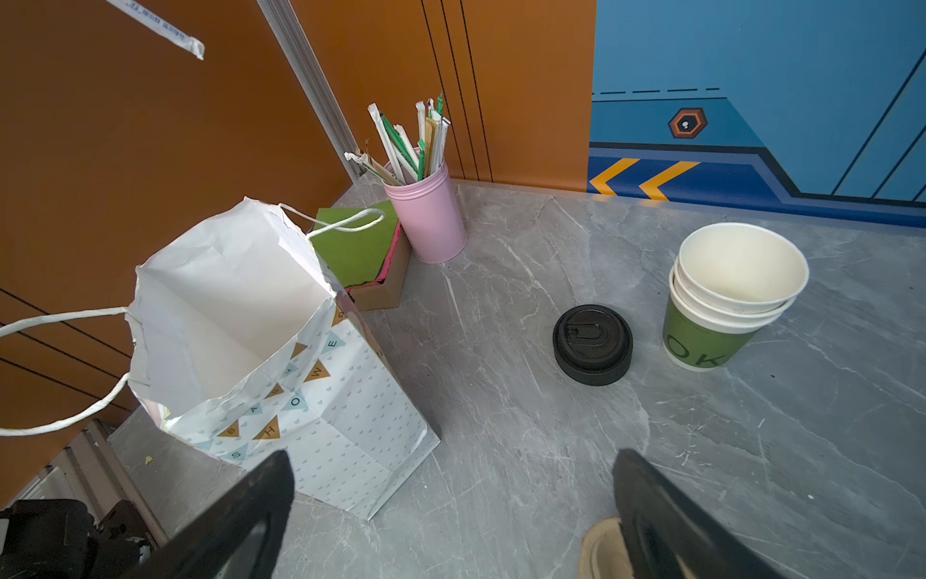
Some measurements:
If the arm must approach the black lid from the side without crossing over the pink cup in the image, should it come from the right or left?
right

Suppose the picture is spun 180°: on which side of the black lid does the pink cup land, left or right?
right

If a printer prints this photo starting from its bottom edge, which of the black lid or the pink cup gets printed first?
the black lid

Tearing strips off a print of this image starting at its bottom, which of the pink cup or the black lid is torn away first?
the black lid

